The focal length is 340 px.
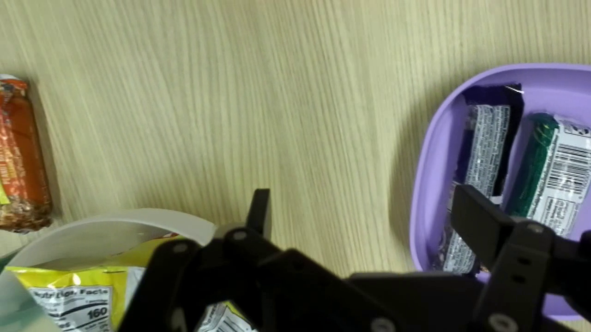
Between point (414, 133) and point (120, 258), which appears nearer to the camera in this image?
point (120, 258)

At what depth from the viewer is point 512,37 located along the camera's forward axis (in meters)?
0.246

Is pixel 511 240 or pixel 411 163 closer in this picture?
pixel 511 240

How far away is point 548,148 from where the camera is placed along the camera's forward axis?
0.761 feet

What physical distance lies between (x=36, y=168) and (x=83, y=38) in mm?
111

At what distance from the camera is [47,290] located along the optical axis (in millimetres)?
206

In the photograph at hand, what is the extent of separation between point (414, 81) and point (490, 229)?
15.9 cm

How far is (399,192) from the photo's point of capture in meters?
0.273

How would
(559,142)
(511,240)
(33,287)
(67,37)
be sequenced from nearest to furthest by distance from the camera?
(511,240)
(33,287)
(559,142)
(67,37)

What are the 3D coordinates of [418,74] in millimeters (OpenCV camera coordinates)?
(90, -66, 255)

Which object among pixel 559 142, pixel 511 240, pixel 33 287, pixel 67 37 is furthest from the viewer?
pixel 67 37

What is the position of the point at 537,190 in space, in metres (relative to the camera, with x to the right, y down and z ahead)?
(0.168, 0.020, 0.237)

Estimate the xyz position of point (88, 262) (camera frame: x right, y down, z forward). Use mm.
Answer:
(-138, 66, 222)

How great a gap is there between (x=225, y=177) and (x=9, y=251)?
0.693ft

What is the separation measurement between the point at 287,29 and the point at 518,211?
0.711ft

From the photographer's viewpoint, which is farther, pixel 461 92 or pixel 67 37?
pixel 67 37

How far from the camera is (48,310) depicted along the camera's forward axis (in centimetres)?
20.8

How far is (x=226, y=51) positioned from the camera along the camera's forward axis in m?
0.259

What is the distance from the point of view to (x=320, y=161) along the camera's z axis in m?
0.272

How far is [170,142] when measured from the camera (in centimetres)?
27.5

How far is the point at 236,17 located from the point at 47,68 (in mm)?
158

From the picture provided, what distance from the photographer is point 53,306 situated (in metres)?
0.207

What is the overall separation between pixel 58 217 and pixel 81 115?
0.311ft
